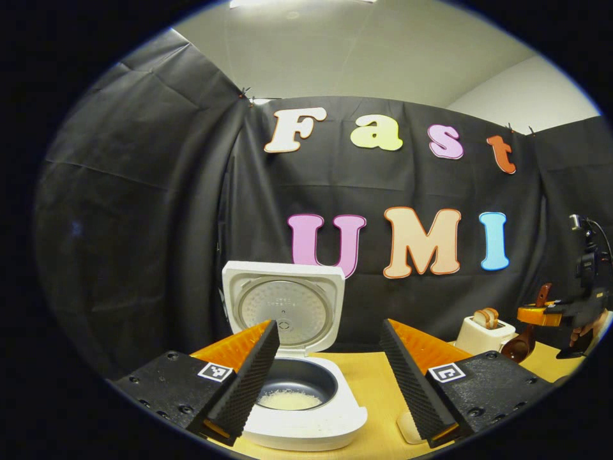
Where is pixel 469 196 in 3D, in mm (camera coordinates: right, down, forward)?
(726, -178, 696)

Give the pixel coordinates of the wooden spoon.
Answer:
[517,346]

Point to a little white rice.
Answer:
[290,400]

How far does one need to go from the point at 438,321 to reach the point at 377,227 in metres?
0.545

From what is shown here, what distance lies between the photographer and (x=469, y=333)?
0.426 metres

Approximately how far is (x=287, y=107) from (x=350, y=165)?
1.947 ft

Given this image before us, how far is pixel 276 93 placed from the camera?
109.8 cm

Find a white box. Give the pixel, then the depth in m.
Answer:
(484, 331), 0.358 m

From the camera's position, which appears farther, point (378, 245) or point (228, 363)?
point (378, 245)

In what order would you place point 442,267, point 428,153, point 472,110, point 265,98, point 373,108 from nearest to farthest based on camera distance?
1. point 442,267
2. point 428,153
3. point 373,108
4. point 265,98
5. point 472,110

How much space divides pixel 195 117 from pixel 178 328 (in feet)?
2.982

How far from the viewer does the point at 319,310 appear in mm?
380

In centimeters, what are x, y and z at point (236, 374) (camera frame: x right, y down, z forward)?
(-3.8, 7.9, 7.2)

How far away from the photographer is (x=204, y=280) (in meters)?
0.706

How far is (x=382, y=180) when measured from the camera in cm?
79.7

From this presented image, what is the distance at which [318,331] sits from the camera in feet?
1.258

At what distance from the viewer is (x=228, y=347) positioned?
0.100 m

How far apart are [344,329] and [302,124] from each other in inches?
43.88

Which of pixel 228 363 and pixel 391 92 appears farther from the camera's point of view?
pixel 391 92

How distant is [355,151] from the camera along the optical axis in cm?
84.7
